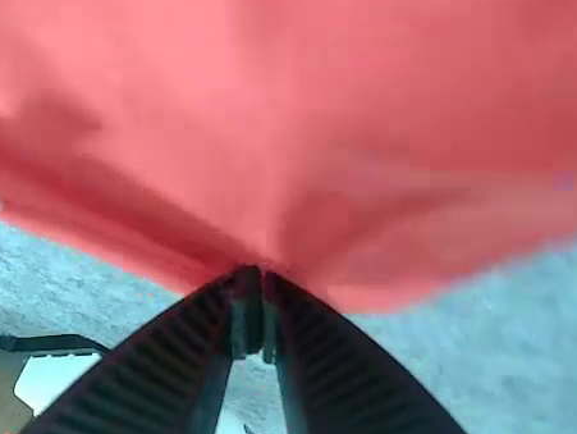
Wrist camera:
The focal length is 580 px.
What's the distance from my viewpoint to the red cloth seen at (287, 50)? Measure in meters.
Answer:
about 0.092 m
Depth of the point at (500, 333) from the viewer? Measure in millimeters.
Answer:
about 145 mm
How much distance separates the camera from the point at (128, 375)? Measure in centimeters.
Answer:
about 9.5 cm
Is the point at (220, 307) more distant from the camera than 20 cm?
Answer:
nope
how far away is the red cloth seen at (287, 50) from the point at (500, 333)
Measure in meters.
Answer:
about 0.094 m
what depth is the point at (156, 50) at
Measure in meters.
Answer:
about 0.099 m
